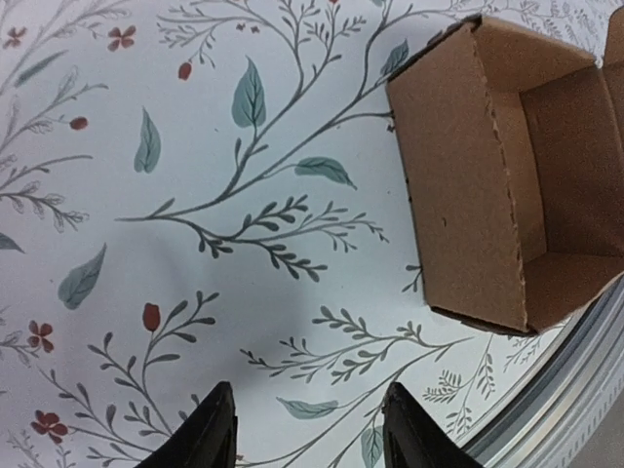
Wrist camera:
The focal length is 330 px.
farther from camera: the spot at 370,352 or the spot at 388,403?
The spot at 370,352.
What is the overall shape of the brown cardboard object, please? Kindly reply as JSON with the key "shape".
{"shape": "rectangular box"}
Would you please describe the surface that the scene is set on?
A white surface with a floral print
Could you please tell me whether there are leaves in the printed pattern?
Yes, there are.
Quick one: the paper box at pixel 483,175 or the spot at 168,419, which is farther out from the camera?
The spot at 168,419.
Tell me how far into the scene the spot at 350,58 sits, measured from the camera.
14.0 centimetres.
